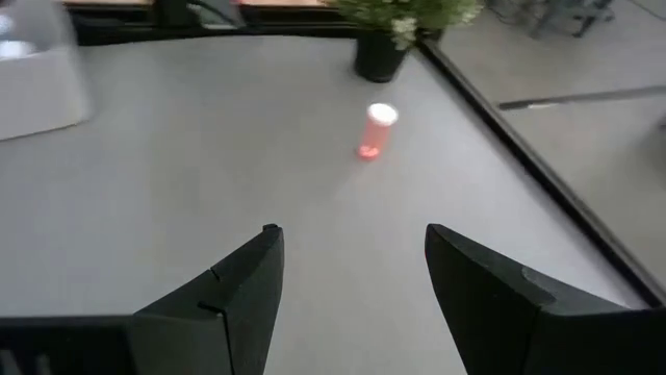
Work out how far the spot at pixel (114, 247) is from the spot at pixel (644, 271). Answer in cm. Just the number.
47.9
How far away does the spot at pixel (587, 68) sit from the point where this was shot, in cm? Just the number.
244.5
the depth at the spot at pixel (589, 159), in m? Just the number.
1.775
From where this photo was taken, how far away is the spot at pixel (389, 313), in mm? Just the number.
270
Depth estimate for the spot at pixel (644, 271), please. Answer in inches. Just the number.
12.8
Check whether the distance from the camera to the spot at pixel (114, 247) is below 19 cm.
No
